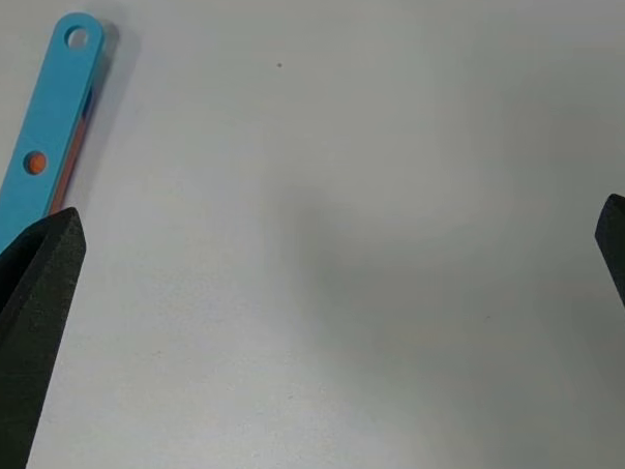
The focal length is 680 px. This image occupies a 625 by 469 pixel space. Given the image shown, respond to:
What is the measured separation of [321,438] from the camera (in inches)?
9.14

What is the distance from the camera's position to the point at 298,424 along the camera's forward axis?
0.234 metres

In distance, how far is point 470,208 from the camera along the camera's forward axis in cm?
24.0

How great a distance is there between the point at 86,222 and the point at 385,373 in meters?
0.124

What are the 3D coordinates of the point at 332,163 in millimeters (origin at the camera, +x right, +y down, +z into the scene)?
(7, -26, 247)

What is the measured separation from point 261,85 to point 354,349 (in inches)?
4.08

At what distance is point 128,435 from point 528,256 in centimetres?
15.5

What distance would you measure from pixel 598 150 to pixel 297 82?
0.110 metres

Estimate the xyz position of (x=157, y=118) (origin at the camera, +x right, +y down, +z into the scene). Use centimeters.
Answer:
(-5.9, -4.4, 25.7)

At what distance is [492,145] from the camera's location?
0.795ft

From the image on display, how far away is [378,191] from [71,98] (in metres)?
0.118

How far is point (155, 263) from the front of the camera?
0.248 meters

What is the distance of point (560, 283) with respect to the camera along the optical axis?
9.16 inches

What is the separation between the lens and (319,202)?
0.245 meters

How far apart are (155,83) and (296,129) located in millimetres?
58

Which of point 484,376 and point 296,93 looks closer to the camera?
point 484,376

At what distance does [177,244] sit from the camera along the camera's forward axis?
0.814ft

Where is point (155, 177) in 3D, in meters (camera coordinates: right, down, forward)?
(-0.059, -0.021, 0.253)

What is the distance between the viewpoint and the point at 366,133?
24.8cm
